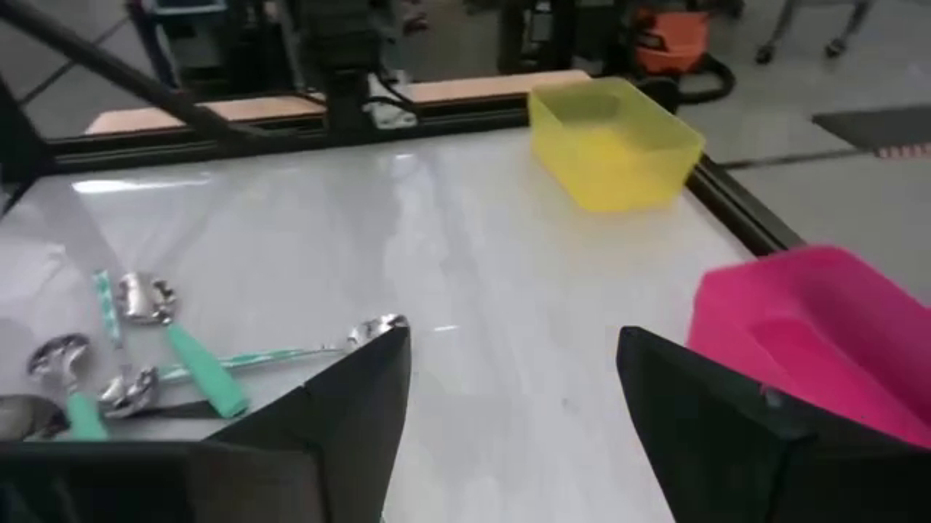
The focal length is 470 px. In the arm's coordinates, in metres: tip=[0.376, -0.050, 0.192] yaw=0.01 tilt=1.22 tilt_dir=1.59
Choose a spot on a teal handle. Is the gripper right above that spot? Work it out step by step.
Teal handle: at (218, 385)
Spot straight below the gripper: below the image
Gap right in the image ≈ -0.177 m
Gap up in the image ≈ 0.109 m
Image right, in the arm's axes = (cos(yaw), sin(yaw)) = (cos(0.01), sin(0.01)) = (1.000, 0.010)
Image up, in the arm's axes = (-sin(yaw), cos(yaw)) = (-0.010, 1.000)
Move = gap right · image right + gap up · image up = -0.177 · (1.000, 0.010) + 0.109 · (-0.010, 1.000) = (-0.178, 0.107) m
Goal = tip + move = (0.376, -0.050) + (-0.178, 0.107) = (0.198, 0.057) m
Distance to move = √((-0.178)² + 0.107²) = 0.208 m
Lined up (within 0.02 m)? 0.208 ≥ 0.02, so no
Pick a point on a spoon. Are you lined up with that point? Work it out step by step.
Spoon: at (53, 361)
Spot straight below the gripper: below the image
Gap right in the image ≈ -0.312 m
Gap up in the image ≈ 0.135 m
Image right, in the arm's axes = (cos(yaw), sin(yaw)) = (cos(0.01), sin(0.01)) = (1.000, 0.010)
Image up, in the arm's axes = (-sin(yaw), cos(yaw)) = (-0.010, 1.000)
Move = gap right · image right + gap up · image up = -0.312 · (1.000, 0.010) + 0.135 · (-0.010, 1.000) = (-0.313, 0.132) m
Goal = tip + move = (0.376, -0.050) + (-0.313, 0.132) = (0.063, 0.082) m
Distance to move = √((-0.313)² + 0.132²) = 0.340 m
Lined up (within 0.02 m)? 0.340 ≥ 0.02, so no
